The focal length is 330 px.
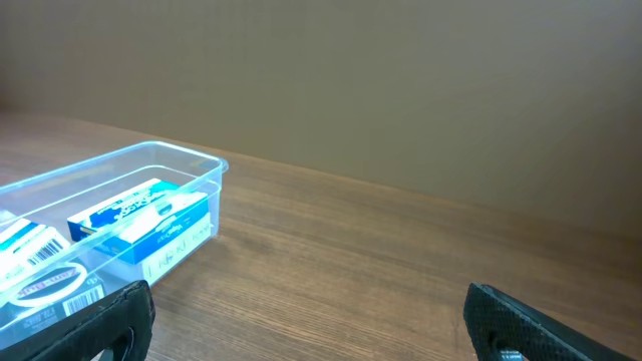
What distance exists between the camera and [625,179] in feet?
1.681

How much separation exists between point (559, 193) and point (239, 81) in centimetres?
59.9

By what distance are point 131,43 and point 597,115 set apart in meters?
0.819

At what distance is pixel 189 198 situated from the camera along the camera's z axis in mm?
358

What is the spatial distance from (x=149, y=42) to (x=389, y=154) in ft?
1.665

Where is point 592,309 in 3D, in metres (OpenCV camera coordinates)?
(0.327, 0.155, 0.385)

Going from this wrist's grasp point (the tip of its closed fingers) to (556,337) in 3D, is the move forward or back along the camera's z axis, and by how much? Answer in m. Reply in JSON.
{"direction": "back", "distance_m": 0.032}

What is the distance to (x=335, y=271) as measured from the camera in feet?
1.288

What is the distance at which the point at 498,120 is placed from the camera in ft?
1.719

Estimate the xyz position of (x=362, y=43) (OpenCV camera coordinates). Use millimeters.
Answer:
(72, -220, 526)

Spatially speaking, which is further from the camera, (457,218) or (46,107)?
(46,107)

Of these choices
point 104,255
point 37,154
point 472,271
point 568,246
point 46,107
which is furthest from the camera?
point 46,107

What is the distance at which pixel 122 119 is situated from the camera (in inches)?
28.44

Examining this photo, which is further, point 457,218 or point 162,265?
point 457,218

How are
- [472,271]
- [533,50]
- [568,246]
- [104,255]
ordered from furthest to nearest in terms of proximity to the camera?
[568,246] → [533,50] → [472,271] → [104,255]

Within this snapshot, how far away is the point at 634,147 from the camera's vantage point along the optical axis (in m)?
0.490

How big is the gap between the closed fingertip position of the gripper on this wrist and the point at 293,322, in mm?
247

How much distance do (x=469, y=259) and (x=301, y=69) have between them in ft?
1.330

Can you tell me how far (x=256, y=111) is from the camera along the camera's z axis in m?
0.631

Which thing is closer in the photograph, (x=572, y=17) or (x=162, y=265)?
(x=162, y=265)

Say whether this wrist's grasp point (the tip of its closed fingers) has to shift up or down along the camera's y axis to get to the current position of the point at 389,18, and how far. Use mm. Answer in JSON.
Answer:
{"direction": "up", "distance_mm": 283}

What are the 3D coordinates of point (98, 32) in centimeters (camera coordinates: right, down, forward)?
(-43.8, -29.4, 64.4)

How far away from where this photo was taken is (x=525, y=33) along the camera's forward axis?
461 millimetres

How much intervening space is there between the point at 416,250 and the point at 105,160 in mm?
411

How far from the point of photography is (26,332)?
22.6cm

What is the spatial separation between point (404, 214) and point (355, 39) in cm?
29.6

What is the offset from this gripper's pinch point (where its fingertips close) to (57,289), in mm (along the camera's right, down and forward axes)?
(-198, 49, 150)
